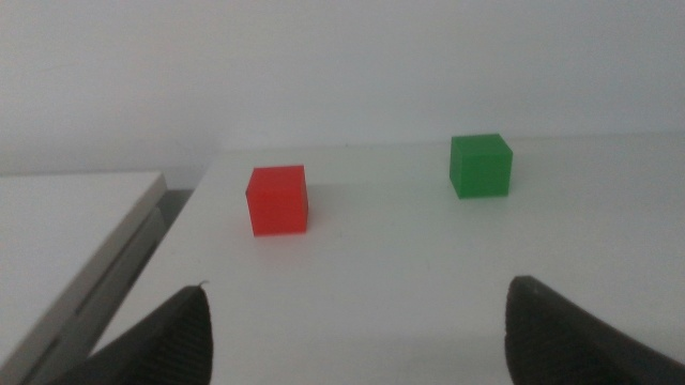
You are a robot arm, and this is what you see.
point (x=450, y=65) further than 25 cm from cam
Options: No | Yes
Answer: Yes
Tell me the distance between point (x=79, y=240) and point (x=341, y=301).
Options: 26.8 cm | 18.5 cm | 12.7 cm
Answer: 26.8 cm
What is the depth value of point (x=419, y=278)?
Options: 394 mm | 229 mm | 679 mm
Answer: 394 mm
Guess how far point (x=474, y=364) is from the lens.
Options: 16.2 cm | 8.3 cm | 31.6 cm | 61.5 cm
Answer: 31.6 cm
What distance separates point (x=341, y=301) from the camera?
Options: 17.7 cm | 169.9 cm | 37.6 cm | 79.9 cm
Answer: 37.6 cm
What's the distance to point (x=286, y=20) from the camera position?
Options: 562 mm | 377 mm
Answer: 562 mm
